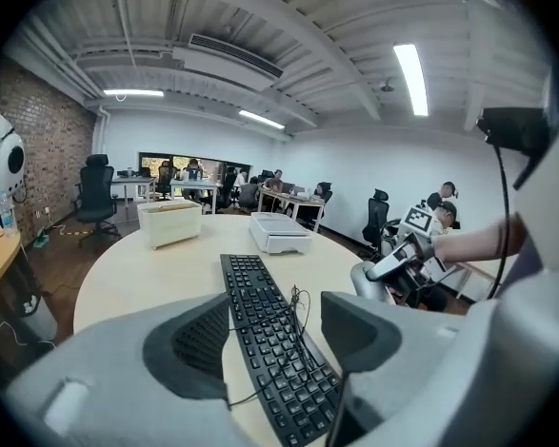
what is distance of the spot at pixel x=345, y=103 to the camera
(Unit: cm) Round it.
245 centimetres
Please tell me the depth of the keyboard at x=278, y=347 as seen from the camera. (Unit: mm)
186 millimetres
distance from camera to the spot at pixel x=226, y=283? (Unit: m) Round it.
0.30 metres
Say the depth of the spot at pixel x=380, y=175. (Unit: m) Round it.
2.50 metres
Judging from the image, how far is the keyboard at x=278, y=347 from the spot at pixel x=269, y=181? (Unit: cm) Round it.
333 centimetres
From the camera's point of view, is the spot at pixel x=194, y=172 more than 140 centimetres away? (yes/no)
yes
